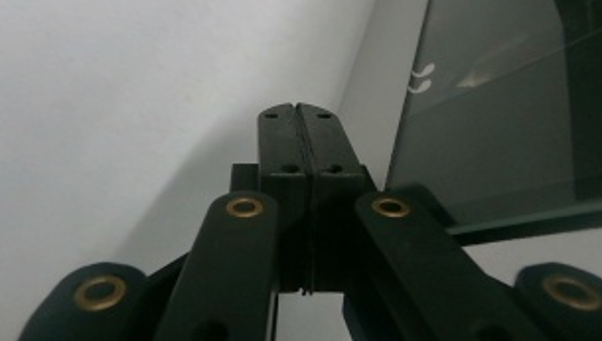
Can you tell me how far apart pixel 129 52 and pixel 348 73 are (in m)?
0.07

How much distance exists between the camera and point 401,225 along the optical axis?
0.234 ft

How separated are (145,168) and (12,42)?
1.86 inches

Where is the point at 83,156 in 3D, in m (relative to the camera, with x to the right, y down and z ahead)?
(-0.052, -0.003, 0.098)

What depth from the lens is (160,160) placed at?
10.6cm

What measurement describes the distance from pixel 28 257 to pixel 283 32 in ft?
0.32

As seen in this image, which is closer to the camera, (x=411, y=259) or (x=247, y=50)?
(x=411, y=259)

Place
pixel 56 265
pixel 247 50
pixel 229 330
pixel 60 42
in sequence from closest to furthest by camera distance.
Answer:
pixel 229 330 < pixel 56 265 < pixel 60 42 < pixel 247 50

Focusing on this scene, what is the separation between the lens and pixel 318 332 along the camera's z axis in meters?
0.10

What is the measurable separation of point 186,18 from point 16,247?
79 mm

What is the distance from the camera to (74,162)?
0.318 feet

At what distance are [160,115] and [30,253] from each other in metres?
0.04

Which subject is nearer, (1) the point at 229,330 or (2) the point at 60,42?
(1) the point at 229,330

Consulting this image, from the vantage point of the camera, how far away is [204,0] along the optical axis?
13.3cm

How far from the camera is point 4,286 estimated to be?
0.08m

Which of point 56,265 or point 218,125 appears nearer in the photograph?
point 56,265

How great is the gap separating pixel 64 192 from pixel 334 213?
6.1 centimetres

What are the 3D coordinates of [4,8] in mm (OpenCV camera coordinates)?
(-77, -42, 104)

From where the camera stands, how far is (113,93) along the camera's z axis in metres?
0.11

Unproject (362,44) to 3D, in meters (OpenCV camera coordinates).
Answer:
(0.021, -0.045, 0.154)

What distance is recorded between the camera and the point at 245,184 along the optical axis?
8.9 cm

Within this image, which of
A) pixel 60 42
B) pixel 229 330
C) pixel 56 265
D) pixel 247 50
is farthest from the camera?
pixel 247 50

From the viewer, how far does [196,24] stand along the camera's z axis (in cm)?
12.8
